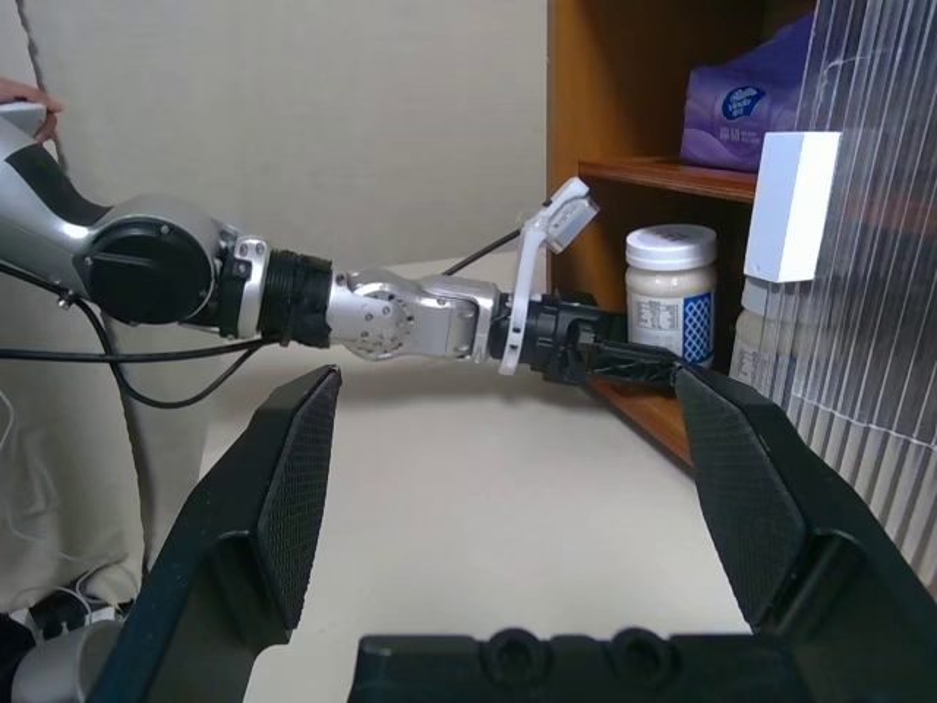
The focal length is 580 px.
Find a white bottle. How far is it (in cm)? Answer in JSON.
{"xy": [671, 271], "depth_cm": 32.7}
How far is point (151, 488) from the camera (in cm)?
101.4
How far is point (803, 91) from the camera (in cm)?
20.7
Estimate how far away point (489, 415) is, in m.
0.396
